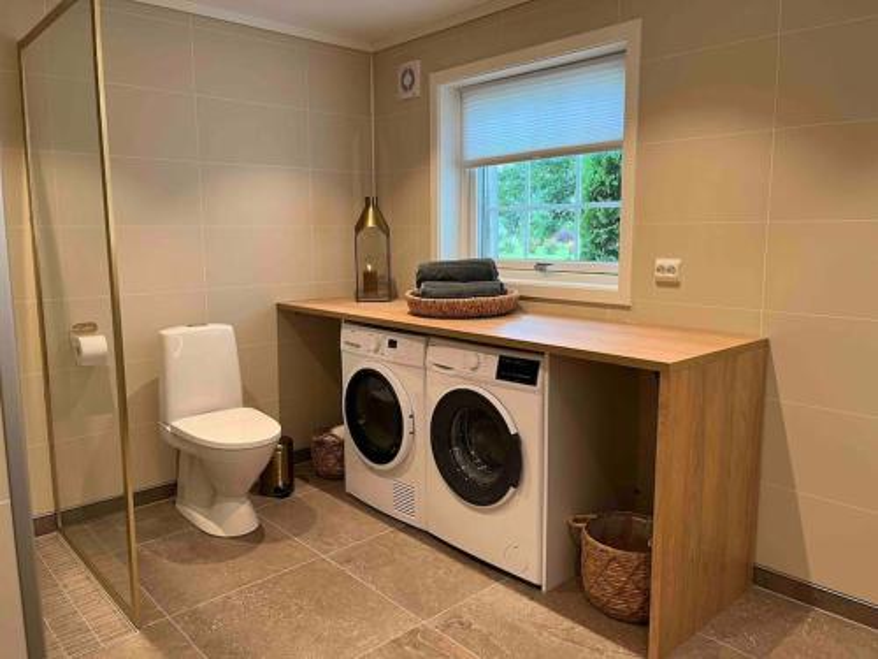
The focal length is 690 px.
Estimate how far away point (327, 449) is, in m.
3.414
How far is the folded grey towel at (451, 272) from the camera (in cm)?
292.0
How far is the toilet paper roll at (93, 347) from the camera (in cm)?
225.6
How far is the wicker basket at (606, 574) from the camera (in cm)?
217.2
